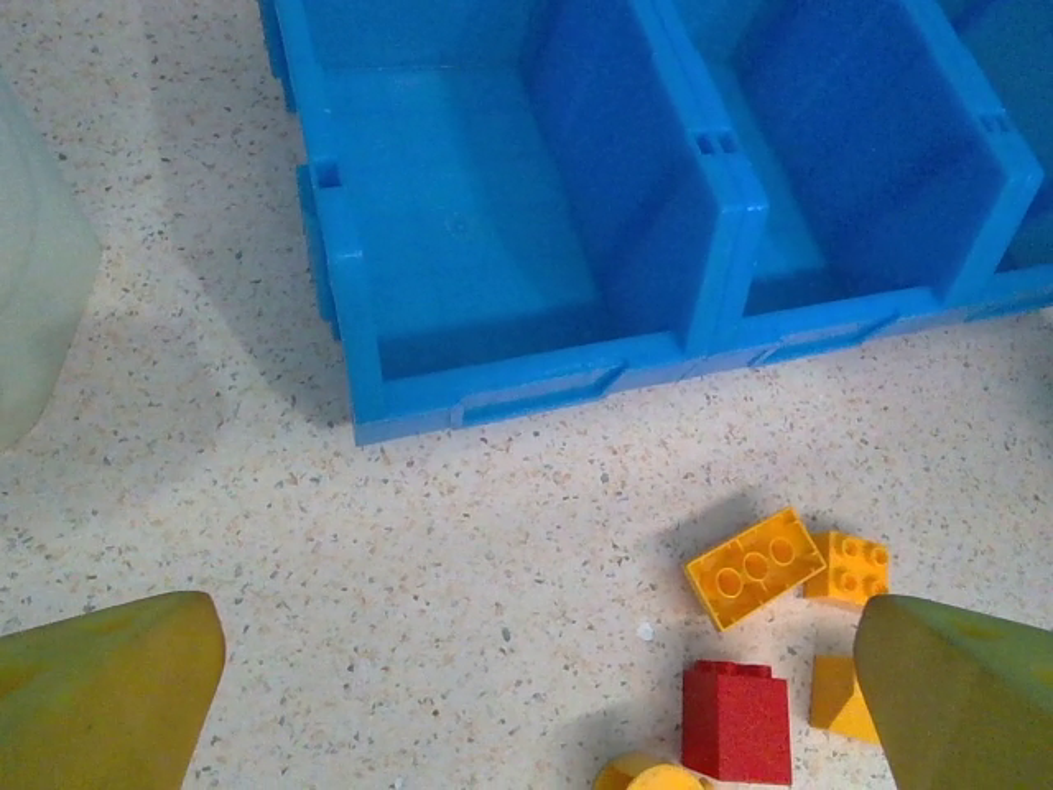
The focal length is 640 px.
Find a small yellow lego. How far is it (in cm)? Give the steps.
Location: (839, 711)
Opposite edges: (844, 734), (849, 657)
Size in pixels = sqrt((849 - 844)**2 + (734 - 657)**2) = 77 px
Real size ~ 3.2 cm
Distance from the camera = focal length * real size / size in pixels = 640 * 3.2 / 77 = 26.6 cm
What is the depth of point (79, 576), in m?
0.245
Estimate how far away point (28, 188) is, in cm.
22.8
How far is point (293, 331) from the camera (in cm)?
30.0
